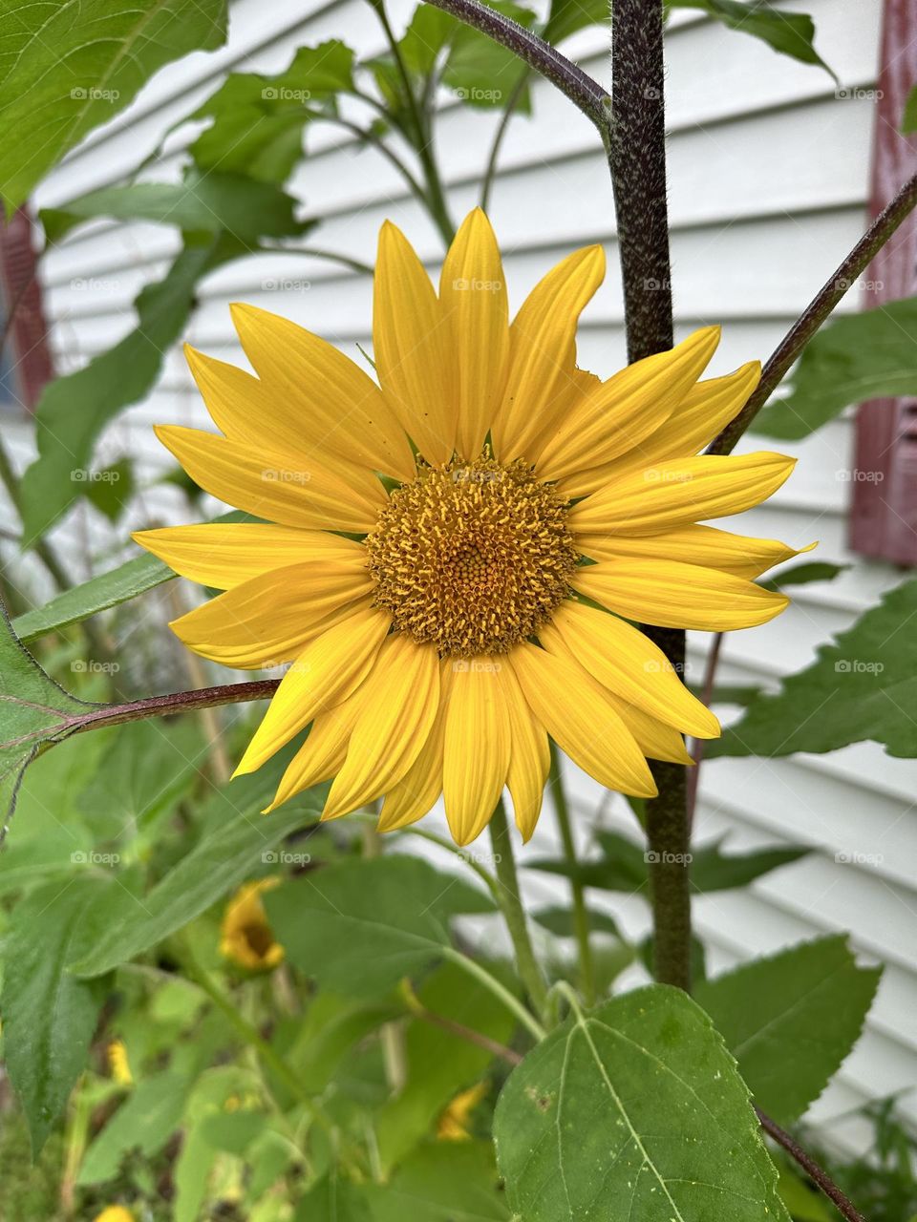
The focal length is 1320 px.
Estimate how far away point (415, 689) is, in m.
0.269
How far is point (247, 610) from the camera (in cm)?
24.9
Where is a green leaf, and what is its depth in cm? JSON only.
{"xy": [107, 389], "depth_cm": 42.0}
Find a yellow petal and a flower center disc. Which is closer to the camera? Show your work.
Yellow petal: at (476, 327), depth ≈ 25.1 cm
Flower center disc: at (471, 555), depth ≈ 28.4 cm
Comparison: 25.1 < 28.4
Answer: yellow petal
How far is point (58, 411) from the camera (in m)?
0.421
